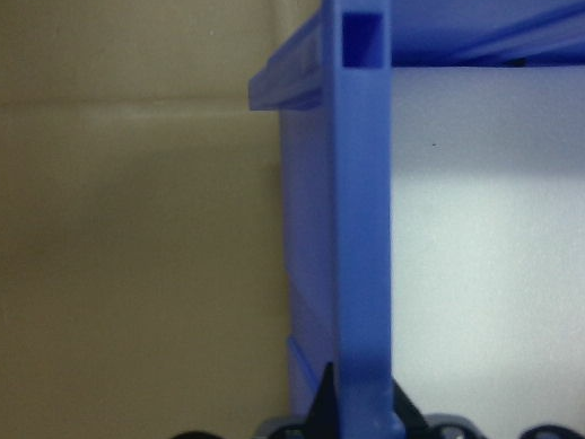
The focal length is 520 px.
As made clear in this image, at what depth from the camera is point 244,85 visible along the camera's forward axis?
11.98 inches

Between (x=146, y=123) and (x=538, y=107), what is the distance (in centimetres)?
21.0

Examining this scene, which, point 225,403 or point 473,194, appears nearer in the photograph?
point 473,194

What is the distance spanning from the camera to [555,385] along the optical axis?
242 millimetres

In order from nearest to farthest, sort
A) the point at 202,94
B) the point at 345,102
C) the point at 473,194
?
the point at 345,102 → the point at 473,194 → the point at 202,94

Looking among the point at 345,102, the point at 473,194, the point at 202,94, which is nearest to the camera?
the point at 345,102

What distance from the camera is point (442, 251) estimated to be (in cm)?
21.8

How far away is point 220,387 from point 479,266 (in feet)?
0.598

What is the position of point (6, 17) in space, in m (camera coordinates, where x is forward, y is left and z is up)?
(0.297, 0.160, 0.113)

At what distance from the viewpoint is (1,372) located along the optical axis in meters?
0.320

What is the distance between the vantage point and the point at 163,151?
1.009 ft

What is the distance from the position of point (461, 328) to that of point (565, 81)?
0.115 meters

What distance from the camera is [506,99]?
21.0 cm

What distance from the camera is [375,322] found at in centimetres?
10.5

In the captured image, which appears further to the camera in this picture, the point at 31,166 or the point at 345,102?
the point at 31,166

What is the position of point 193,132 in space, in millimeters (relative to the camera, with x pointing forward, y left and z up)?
(307, 57, 51)

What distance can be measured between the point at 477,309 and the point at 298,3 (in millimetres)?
196

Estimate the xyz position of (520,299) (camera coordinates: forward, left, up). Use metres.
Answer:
(0.230, -0.102, -0.036)

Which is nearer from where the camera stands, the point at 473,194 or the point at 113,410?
the point at 473,194

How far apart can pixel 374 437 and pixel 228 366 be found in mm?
228

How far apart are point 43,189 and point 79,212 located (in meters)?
0.024

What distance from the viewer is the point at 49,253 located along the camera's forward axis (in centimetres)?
31.3

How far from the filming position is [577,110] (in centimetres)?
21.6
